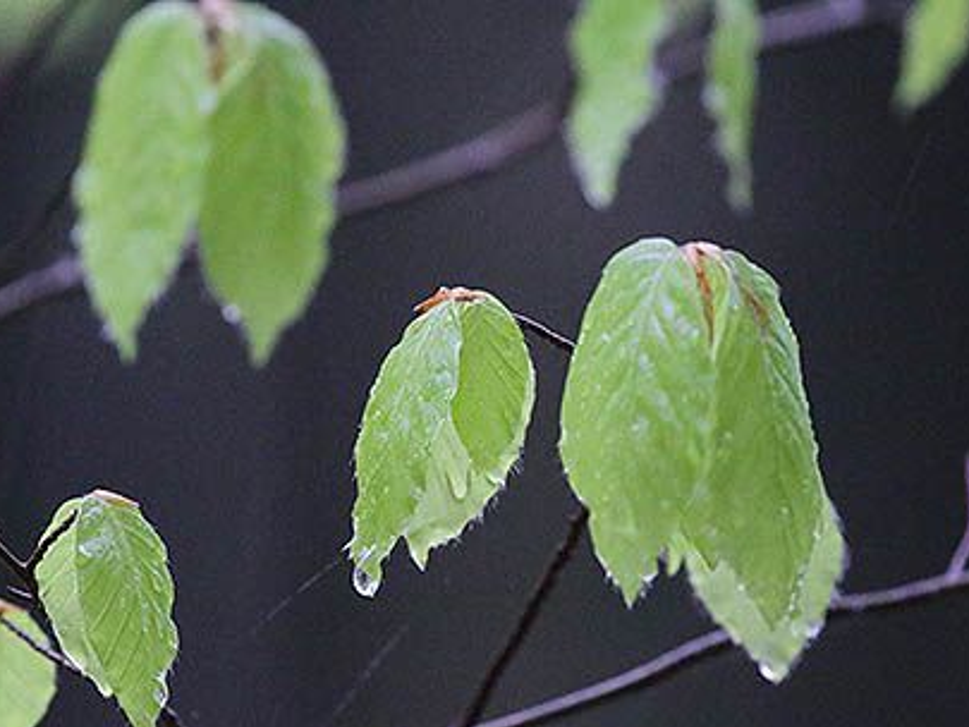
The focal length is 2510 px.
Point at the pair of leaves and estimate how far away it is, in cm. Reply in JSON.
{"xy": [699, 441], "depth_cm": 28.4}
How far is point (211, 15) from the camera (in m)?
0.372
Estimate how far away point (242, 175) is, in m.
0.364
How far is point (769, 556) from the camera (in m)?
0.290
